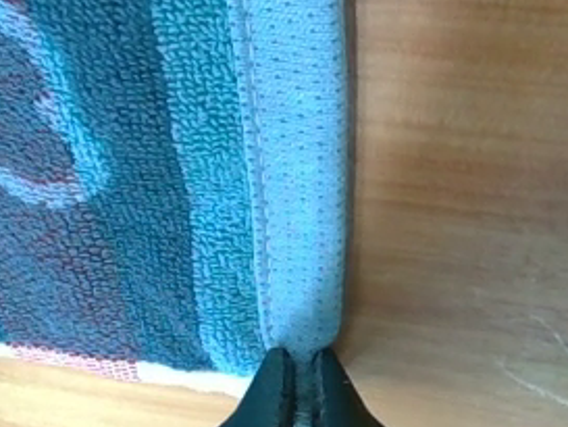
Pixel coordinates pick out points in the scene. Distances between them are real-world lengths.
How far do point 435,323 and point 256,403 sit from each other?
0.04 m

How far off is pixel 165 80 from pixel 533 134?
0.05 meters

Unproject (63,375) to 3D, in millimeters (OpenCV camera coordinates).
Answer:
(-48, 35, 175)

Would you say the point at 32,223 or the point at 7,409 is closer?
the point at 32,223

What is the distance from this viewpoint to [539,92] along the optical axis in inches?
4.12

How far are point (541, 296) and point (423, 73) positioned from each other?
0.04m

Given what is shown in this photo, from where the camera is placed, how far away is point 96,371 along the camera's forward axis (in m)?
0.17

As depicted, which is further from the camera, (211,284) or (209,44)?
(211,284)

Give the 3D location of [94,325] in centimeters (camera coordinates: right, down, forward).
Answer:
(-3.7, 2.2, 15.9)

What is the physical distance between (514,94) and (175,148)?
0.167ft

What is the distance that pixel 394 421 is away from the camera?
6.06 inches

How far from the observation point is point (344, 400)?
11.5 centimetres

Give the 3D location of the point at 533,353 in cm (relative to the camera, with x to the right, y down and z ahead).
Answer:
(4.2, 2.3, 13.3)

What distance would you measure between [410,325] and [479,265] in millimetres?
19

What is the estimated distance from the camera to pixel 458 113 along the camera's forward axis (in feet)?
0.36

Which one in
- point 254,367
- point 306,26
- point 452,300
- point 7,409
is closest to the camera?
point 306,26

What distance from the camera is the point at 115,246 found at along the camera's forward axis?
0.14m

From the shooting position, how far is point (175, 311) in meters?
0.15

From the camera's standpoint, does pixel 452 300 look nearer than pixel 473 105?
No

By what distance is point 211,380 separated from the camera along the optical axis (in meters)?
0.16

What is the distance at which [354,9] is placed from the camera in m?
0.10

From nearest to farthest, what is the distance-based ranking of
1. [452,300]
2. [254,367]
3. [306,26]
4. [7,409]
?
[306,26] → [452,300] → [254,367] → [7,409]

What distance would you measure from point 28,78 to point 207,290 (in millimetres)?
46
